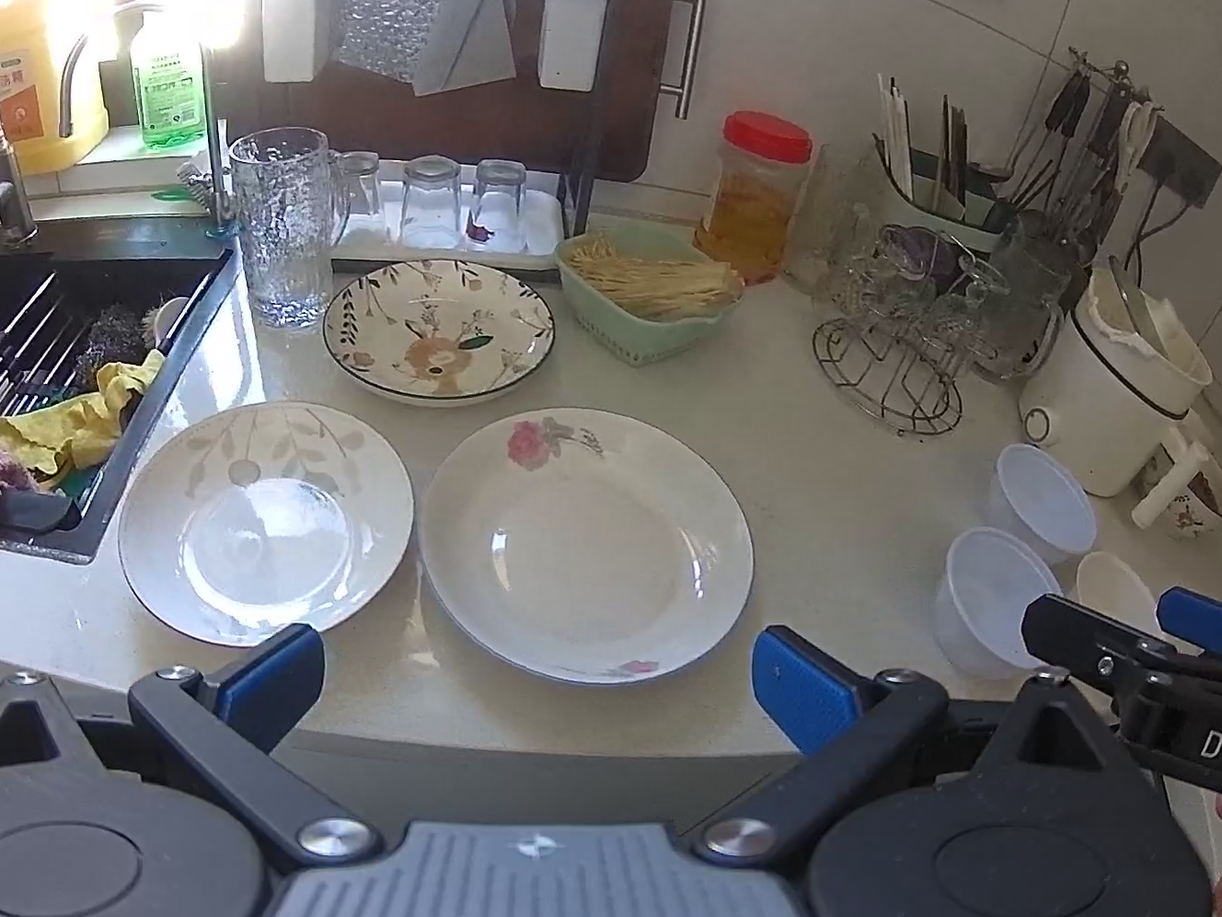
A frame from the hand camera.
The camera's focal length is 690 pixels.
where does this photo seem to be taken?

it's at a kitchen counter next to a sink.

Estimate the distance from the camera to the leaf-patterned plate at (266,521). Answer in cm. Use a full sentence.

The image puts the leaf-patterned plate at (266,521) at a depth of 42.0 cm.

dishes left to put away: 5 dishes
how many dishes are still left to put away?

there are 5 dishes left to put away.

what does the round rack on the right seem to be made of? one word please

metal

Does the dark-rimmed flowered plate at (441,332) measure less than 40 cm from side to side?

yes

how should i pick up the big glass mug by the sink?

hold it firmly by its handle

